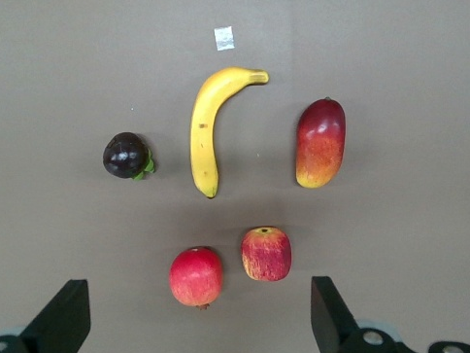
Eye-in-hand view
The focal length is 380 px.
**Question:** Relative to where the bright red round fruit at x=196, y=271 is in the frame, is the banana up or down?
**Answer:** Up.

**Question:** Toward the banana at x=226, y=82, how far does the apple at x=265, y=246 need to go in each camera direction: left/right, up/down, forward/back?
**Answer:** Left by 52 mm / up by 218 mm / back by 11 mm.

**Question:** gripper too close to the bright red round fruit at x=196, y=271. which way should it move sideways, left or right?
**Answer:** Right.

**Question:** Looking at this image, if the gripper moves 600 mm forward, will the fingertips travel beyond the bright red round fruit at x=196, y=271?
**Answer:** Yes.

